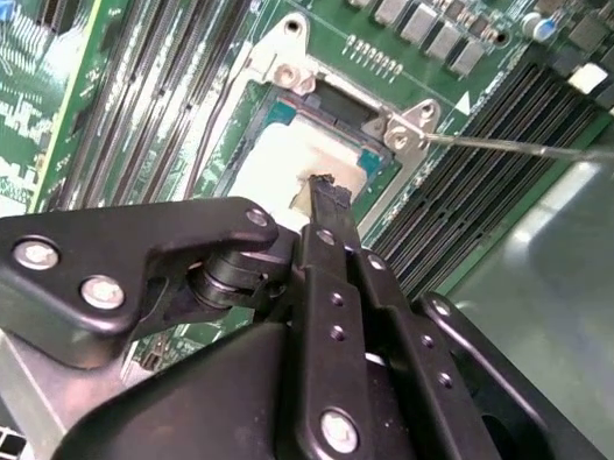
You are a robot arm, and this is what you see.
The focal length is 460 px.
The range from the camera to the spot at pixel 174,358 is 8.9 inches.
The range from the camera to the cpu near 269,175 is 6.7 inches.
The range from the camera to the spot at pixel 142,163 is 6.6 inches.
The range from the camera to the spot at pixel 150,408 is 2.4 inches.
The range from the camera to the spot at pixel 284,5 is 5.8 inches.
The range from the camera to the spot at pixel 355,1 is 5.6 inches.
